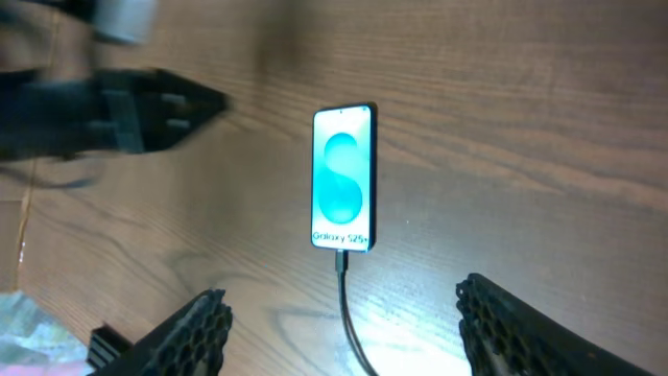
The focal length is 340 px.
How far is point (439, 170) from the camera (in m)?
0.335
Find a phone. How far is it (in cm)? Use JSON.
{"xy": [344, 124], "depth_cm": 37.6}
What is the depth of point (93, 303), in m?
0.615
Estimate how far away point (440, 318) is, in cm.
32.9
